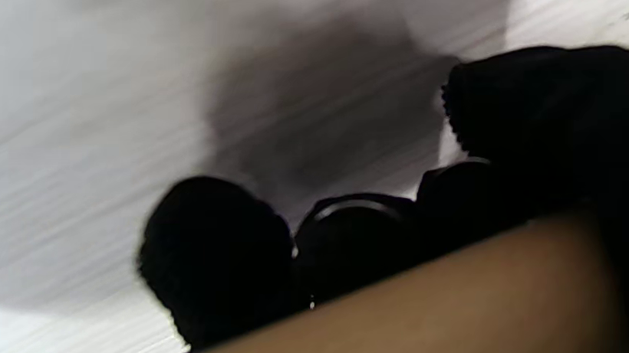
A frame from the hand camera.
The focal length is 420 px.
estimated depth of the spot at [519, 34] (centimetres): 8
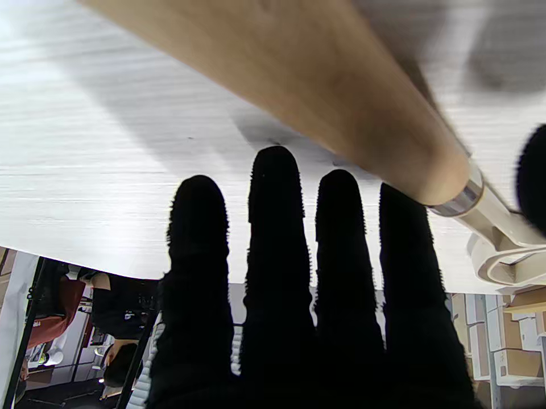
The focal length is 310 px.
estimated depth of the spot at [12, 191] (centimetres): 19
